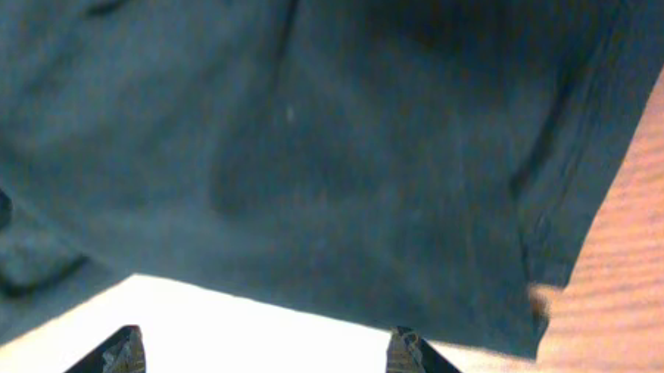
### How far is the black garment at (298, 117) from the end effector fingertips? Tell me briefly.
From the fingertips, the distance to the black garment at (298, 117) comes to 0.125 m.

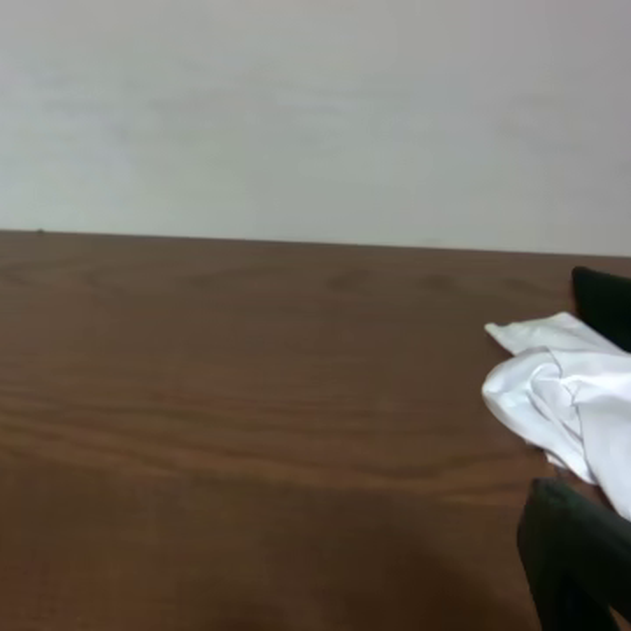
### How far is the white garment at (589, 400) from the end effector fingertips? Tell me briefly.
From the fingertips, the distance to the white garment at (589, 400) comes to 0.339 m.

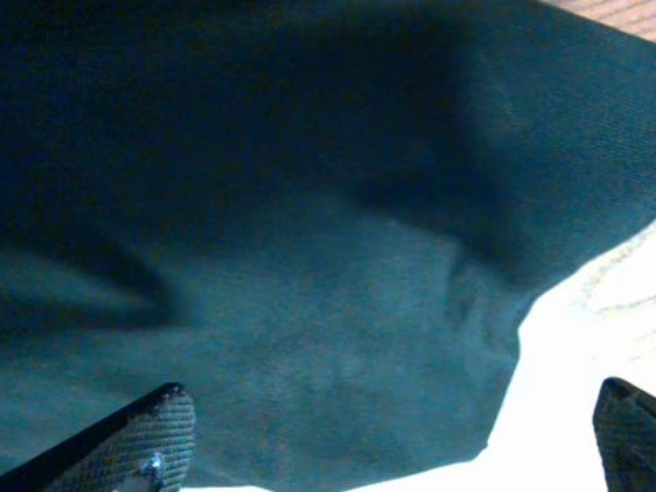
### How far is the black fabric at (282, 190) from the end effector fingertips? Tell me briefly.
From the fingertips, the distance to the black fabric at (282, 190) comes to 0.094 m.

